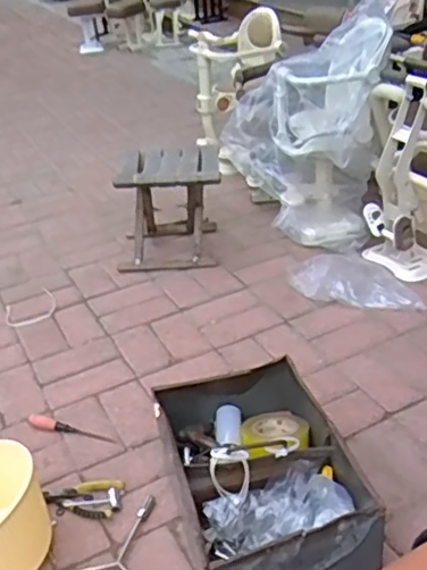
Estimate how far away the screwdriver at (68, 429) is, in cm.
137.2
